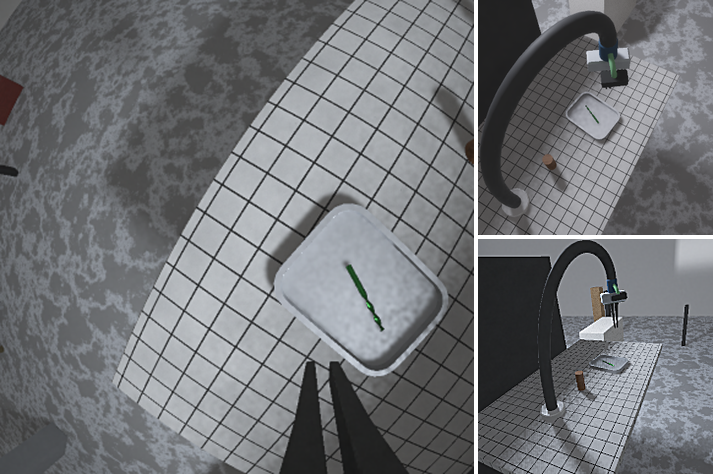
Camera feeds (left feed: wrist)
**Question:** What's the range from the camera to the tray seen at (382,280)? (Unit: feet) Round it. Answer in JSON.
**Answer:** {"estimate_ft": 1}

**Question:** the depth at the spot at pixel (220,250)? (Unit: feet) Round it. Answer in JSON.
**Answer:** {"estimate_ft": 1}

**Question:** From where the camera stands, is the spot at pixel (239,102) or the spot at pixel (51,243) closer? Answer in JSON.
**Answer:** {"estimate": "spot at pixel (239,102)"}

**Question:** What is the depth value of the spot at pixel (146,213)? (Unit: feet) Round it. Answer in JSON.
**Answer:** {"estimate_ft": 5}

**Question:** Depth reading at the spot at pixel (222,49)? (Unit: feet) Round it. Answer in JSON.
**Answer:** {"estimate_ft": 4}

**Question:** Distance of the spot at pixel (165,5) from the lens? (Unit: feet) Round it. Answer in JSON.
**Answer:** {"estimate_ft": 5}

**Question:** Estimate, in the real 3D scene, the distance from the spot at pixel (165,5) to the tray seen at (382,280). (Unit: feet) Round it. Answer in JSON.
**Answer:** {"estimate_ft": 7}

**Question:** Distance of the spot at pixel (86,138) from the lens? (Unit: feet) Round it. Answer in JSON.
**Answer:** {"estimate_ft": 5}

